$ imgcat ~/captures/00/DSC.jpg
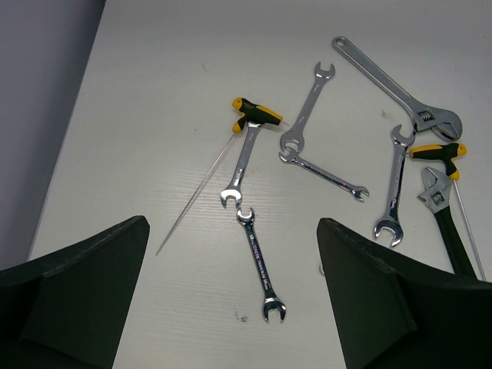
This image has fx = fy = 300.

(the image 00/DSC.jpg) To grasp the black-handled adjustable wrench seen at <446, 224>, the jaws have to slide right.
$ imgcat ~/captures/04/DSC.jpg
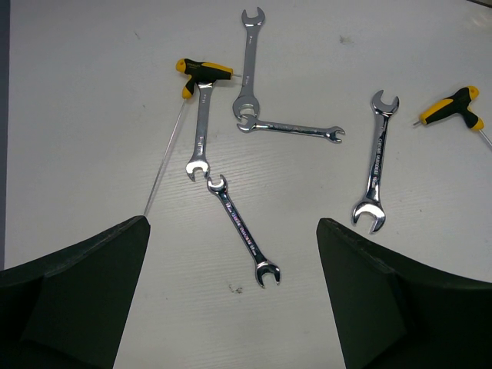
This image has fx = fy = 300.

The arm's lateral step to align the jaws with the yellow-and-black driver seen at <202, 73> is 4.9 cm to the left.
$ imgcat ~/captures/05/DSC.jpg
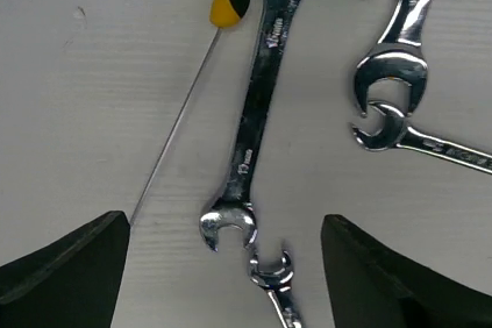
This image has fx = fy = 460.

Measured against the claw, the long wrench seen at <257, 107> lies right.
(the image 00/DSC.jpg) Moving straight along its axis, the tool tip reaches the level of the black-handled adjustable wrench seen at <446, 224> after 13.1 cm.
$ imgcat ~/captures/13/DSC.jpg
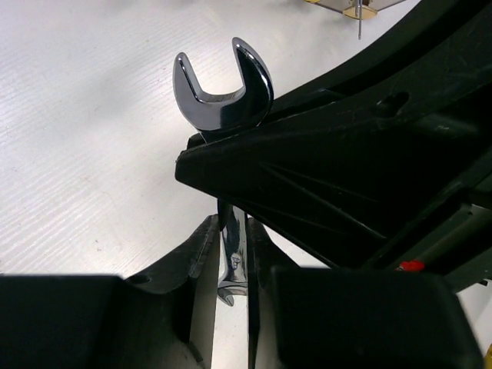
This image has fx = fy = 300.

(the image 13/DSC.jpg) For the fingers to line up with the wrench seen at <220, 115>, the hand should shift 0.2 cm to the left.
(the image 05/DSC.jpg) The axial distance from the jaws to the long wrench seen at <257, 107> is 7.5 cm.
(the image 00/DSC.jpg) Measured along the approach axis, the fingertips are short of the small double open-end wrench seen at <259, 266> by 8.3 cm.
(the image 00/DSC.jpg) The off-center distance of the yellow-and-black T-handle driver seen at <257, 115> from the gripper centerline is 2.5 cm to the right.
